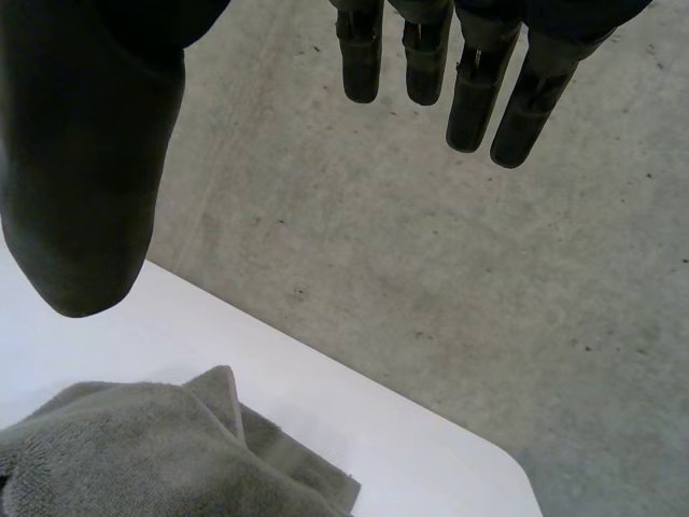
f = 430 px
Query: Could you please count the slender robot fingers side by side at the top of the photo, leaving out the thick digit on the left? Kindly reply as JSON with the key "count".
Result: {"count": 4}
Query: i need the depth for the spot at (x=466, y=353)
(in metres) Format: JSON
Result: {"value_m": 0.668}
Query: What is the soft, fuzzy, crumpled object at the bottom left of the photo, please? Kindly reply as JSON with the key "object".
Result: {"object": "towel"}
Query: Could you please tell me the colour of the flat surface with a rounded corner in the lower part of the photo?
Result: The flat surface with a rounded corner is white.
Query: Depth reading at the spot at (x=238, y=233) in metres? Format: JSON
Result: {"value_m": 0.698}
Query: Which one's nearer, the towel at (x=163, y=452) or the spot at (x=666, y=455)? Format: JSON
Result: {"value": "towel at (x=163, y=452)"}
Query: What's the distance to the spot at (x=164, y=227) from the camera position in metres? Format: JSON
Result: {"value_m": 0.718}
